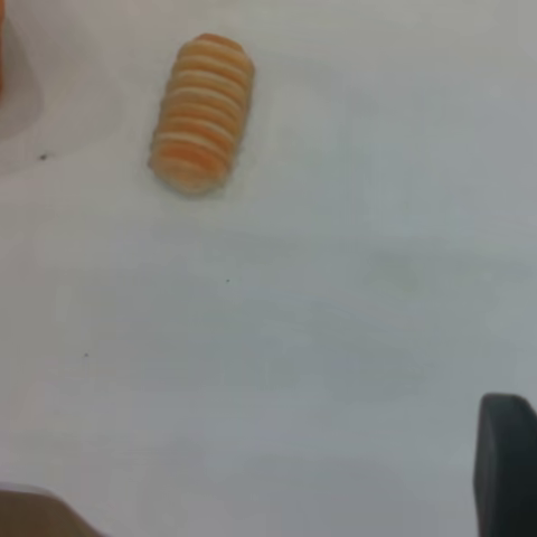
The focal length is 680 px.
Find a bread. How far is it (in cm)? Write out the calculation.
Location: (205, 103)
Edge pixels: (161, 104), (244, 125)
Span in the image = √((244 − 161)² + (125 − 104)²) = 86 px
Real span ≈ 6.3 cm
Distance = focal length × real span / span in the image = 680 × 6.3 / 86 = 49.8 cm
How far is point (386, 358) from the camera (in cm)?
46.4
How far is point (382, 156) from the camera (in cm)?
55.5
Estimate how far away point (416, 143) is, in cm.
56.4
